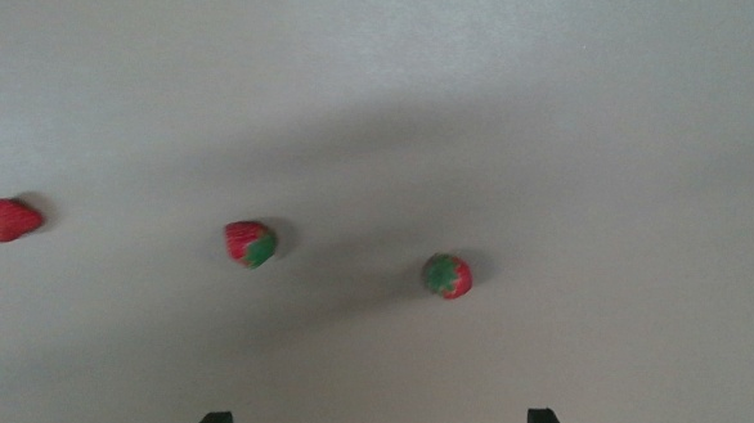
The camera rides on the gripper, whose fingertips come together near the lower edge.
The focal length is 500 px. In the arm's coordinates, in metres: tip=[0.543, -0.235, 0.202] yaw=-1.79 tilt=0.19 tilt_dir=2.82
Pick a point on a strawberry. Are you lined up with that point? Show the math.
Strawberry: at (18, 217)
Going straight down, the gripper lands at: (402, 232)
Error right in the image ≈ -0.271 m
Error up in the image ≈ 0.020 m
Image right, in the arm's axes = (cos(yaw), sin(yaw)) = (cos(-1.79), sin(-1.79)) = (-0.217, -0.976)
Image up, in the arm's axes = (-sin(yaw), cos(yaw)) = (0.976, -0.217)
Move = error right × image right + error up × image up = -0.271 × (-0.217, -0.976) + 0.020 × (0.976, -0.217) = (0.078, 0.260) m
Target = tip + move = (0.543, -0.235) + (0.078, 0.260) = (0.621, 0.025) m
Distance to move = √(0.078² + 0.260²) = 0.271 m
Lined up (within 0.02 m)? 0.271 ≥ 0.02, so no
